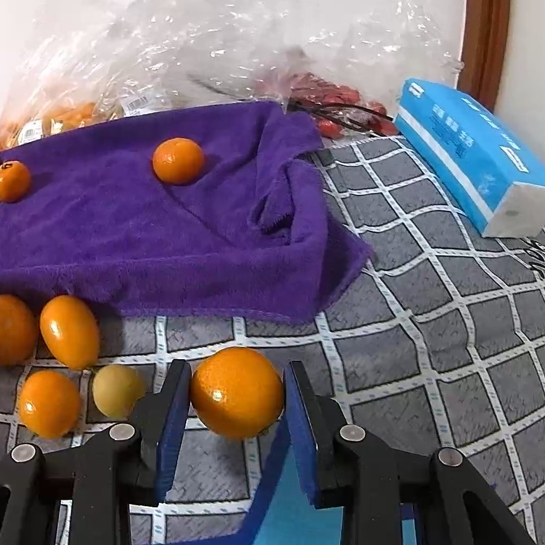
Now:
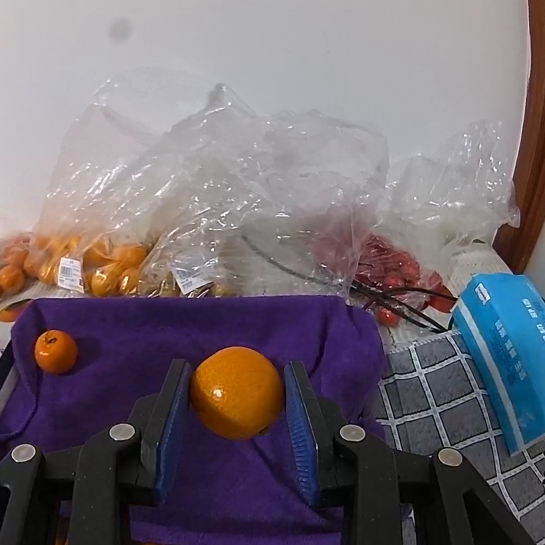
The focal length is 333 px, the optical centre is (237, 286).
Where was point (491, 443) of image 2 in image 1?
[455, 217]
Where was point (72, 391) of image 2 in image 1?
[22, 209]
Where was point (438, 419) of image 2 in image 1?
[388, 195]
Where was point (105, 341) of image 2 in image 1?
[58, 171]
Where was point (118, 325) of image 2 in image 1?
[71, 154]
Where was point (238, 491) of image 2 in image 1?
[166, 249]
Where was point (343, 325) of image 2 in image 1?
[278, 116]
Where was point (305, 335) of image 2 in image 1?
[242, 131]
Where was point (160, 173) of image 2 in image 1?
[116, 35]
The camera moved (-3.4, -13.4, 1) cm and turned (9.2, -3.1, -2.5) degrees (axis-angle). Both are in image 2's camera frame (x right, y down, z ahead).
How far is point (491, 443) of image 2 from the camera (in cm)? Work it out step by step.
In image 1: (455, 217)
Lens distortion: too large to triangulate
Estimated depth ≈ 18.2 cm
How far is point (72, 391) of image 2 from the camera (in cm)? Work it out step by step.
In image 1: (22, 209)
Lens distortion: too large to triangulate
Estimated depth ≈ 26.9 cm
